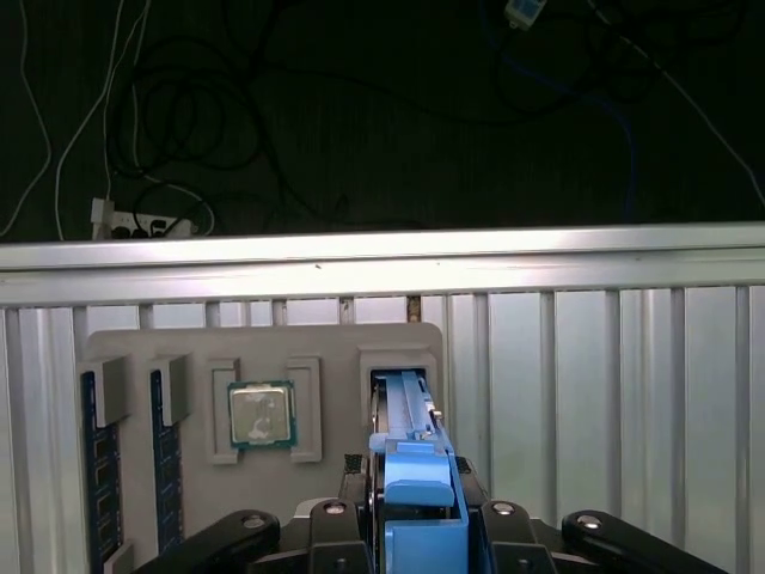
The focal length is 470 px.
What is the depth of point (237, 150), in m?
1.102
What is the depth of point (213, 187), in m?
1.106
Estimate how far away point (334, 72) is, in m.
1.091
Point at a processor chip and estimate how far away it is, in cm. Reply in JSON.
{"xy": [258, 405], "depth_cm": 26.1}
